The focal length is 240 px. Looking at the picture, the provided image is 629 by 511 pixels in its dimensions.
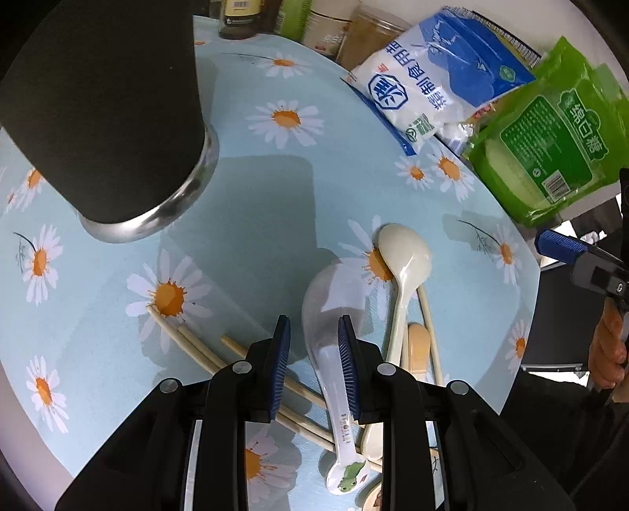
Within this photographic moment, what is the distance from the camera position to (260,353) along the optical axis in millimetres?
92

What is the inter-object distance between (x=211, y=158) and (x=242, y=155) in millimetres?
22

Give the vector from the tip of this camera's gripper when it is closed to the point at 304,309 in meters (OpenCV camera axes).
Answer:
(-0.006, -0.009, 0.001)

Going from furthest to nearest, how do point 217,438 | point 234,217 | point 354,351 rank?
point 234,217, point 354,351, point 217,438

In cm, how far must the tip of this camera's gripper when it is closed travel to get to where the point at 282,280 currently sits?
3.2

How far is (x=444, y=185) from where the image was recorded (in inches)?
7.56

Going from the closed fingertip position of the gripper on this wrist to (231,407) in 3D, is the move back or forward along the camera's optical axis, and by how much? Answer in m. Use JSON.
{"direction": "back", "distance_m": 0.072}

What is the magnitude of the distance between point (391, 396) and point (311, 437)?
3.16 inches

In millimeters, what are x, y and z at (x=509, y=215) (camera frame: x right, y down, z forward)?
(231, -56, 219)

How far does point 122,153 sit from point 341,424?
17.3 centimetres

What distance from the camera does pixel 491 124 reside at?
0.565 ft

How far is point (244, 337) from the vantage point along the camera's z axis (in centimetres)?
12.3

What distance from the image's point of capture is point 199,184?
0.137 meters

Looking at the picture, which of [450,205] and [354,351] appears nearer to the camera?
[354,351]

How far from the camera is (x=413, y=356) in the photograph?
0.134 metres

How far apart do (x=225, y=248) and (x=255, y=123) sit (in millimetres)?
103

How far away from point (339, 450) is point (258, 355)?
7.9 cm

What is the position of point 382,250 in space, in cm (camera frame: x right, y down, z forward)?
(4.1, -0.8, 14.6)

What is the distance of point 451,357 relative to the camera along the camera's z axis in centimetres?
15.0

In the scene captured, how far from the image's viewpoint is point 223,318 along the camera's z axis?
4.84 inches

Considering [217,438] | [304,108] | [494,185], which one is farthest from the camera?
[494,185]

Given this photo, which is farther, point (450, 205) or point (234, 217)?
point (450, 205)

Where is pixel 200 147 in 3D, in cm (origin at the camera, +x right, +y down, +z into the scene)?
(-7.4, -7.4, 13.1)

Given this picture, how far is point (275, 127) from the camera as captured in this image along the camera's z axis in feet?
0.537

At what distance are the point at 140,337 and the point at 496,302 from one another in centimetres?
27.3

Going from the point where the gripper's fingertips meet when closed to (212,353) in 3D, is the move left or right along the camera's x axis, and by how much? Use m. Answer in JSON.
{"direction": "left", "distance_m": 0.055}

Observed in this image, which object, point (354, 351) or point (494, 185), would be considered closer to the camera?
point (354, 351)
